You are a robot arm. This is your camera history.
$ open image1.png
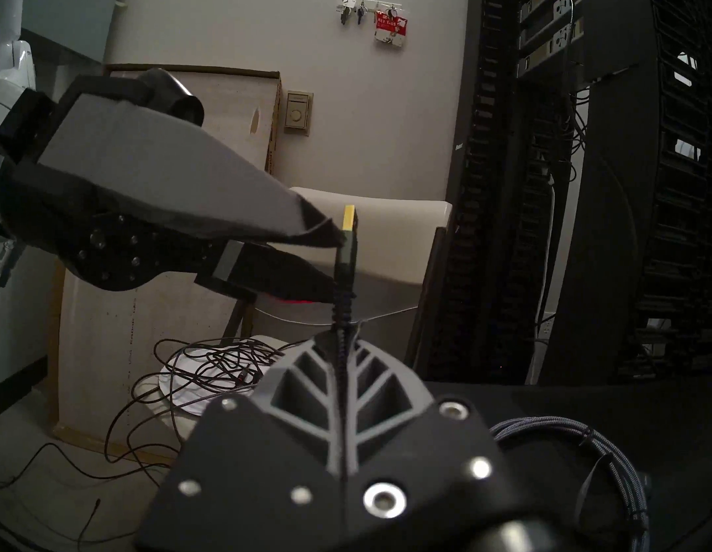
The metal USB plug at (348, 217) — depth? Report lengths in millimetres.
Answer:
124 mm
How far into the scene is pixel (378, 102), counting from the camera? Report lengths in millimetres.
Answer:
1020 mm
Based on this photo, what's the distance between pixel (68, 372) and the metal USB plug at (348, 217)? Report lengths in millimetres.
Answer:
1259 mm
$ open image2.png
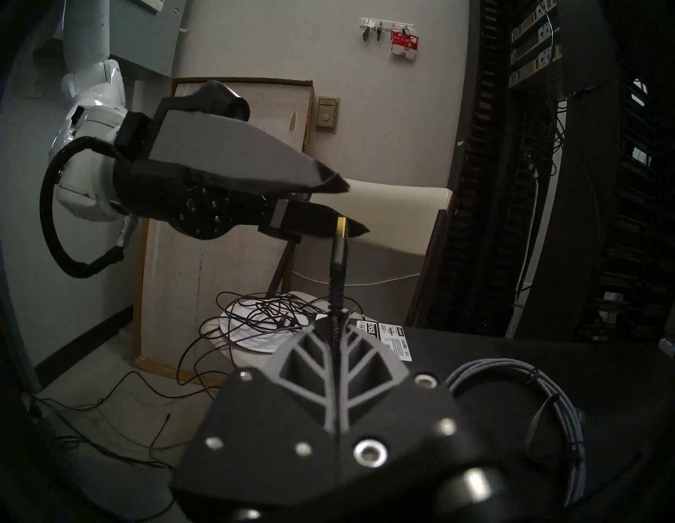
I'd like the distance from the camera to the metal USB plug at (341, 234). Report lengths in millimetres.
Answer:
121 mm
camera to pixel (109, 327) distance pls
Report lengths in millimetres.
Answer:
1101 mm
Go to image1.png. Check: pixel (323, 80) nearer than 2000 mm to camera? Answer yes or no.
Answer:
Yes
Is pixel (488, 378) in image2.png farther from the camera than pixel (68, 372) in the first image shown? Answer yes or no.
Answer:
No
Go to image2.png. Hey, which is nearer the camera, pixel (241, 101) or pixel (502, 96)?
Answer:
Pixel (241, 101)
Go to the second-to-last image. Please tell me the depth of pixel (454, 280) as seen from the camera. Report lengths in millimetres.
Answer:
1054 mm
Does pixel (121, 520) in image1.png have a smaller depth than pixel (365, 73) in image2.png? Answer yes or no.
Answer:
Yes
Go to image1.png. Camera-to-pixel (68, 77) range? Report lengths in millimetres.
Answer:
868 mm
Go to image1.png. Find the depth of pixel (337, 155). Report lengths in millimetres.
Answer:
1045 mm
